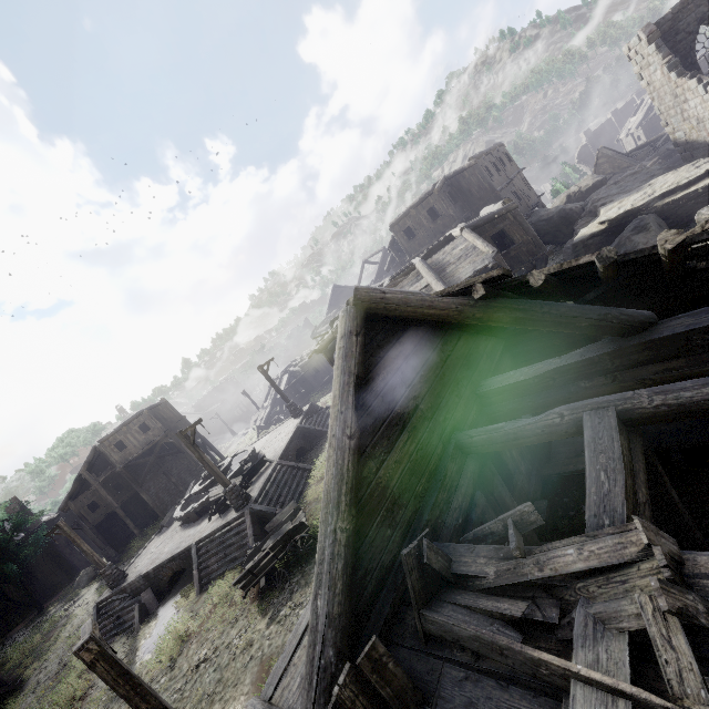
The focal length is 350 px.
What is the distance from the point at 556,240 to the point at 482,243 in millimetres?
15474

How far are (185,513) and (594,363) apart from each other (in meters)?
22.1

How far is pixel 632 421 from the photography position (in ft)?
14.8

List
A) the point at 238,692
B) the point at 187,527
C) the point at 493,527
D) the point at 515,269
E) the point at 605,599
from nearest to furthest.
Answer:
the point at 605,599 < the point at 493,527 < the point at 238,692 < the point at 515,269 < the point at 187,527

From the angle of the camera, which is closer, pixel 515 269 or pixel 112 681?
pixel 112 681

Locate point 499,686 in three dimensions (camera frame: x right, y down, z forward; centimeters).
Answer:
(127, 290, 310)

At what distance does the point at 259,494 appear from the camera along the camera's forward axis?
1739 centimetres

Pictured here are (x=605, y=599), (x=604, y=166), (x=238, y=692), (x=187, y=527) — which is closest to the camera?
(x=605, y=599)

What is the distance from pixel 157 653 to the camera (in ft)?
46.2

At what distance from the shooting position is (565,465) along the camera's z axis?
8.45 m

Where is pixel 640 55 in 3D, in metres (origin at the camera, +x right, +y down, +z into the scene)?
(14.86, -15.49, 18.39)

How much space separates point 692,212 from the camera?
15.3 m

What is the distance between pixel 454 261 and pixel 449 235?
389 centimetres

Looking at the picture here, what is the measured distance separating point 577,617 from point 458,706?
1.35 meters

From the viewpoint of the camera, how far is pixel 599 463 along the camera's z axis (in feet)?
13.4

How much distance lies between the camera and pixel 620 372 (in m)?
5.72

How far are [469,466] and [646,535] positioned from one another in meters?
3.60

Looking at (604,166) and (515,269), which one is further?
(604,166)

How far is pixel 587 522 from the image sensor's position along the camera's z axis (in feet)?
12.0

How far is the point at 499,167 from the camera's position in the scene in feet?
89.1

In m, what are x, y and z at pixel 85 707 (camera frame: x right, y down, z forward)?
(-10.73, 14.09, 14.16)

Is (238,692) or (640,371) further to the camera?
(238,692)

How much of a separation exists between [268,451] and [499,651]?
72.1 feet
